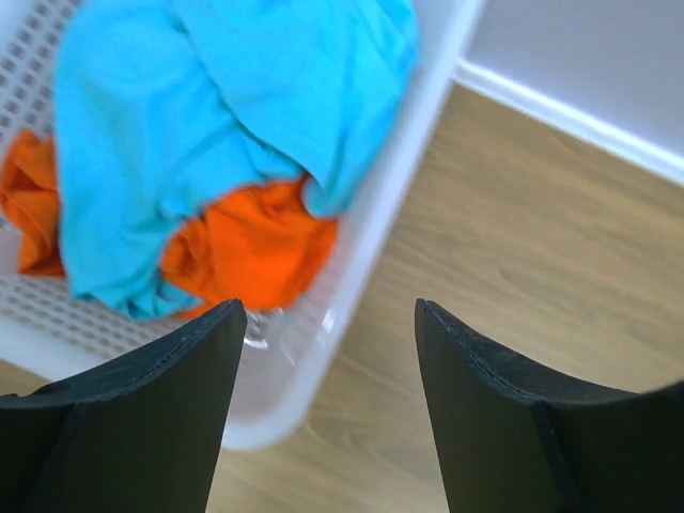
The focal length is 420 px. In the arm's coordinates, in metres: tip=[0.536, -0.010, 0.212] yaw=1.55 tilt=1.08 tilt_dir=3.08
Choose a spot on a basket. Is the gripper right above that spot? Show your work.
Basket: at (56, 337)
Going straight down, the gripper lands at: (323, 319)
Gap right in the image ~ -0.152 m
Gap up in the image ~ -0.009 m
Image right, in the arm's axes = (cos(yaw), sin(yaw)) = (cos(1.55), sin(1.55)) = (0.021, 1.000)
Image up, in the arm's axes = (-sin(yaw), cos(yaw)) = (-1.000, 0.021)
Move = gap right * image right + gap up * image up = -0.152 * (0.021, 1.000) + (-0.009) * (-1.000, 0.021) = (0.006, -0.152) m
Target = tip + move = (0.536, -0.010) + (0.006, -0.152) = (0.542, -0.162) m
Distance to move = sqrt(0.006**2 + (-0.152)**2) = 0.152 m
Lined up (within 0.02 m)? 0.152 >= 0.02, so no
